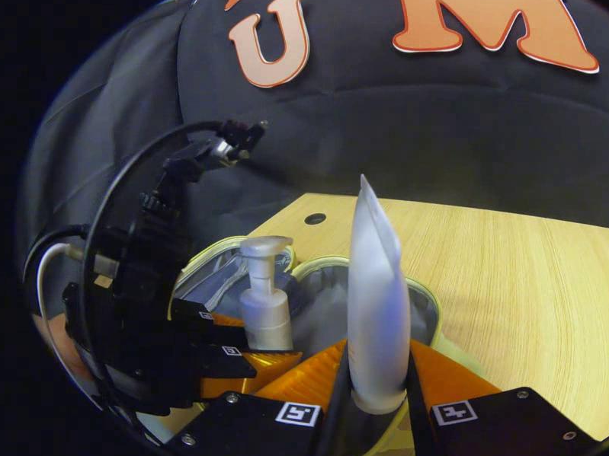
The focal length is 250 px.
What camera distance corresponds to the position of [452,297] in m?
0.284

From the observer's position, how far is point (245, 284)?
37.4 centimetres

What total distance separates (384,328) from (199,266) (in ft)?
1.279

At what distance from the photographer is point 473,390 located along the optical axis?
61 millimetres

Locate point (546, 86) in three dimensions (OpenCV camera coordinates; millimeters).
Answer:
(344, -272, 166)

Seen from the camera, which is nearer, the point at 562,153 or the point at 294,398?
the point at 294,398

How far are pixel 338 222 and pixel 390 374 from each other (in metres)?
0.470

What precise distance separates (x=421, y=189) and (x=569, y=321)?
0.421 m

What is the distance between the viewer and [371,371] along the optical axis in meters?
0.089

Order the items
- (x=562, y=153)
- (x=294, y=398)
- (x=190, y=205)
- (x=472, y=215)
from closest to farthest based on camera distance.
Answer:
1. (x=294, y=398)
2. (x=562, y=153)
3. (x=472, y=215)
4. (x=190, y=205)

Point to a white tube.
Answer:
(376, 313)

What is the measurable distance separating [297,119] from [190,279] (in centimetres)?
43.4

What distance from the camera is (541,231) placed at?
0.314 meters

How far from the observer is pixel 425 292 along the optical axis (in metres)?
0.238

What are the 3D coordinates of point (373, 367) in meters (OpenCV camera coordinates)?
(0.026, 0.071, 0.089)

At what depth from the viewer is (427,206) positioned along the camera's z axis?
0.505 m

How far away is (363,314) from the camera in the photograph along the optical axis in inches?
3.53

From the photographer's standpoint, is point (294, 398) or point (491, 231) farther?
point (491, 231)
